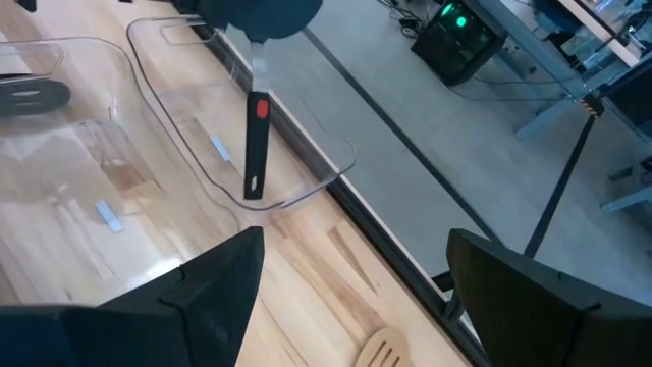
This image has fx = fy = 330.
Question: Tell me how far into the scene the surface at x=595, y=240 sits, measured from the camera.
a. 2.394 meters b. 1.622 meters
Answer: a.

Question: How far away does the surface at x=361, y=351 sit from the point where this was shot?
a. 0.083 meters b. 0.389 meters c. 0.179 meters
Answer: b.

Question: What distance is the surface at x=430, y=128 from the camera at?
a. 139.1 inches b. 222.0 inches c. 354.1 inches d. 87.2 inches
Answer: d.

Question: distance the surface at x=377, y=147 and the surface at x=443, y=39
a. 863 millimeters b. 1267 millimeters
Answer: b.

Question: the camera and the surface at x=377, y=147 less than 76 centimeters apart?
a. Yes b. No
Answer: b.

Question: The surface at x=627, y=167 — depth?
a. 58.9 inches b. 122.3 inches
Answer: b.

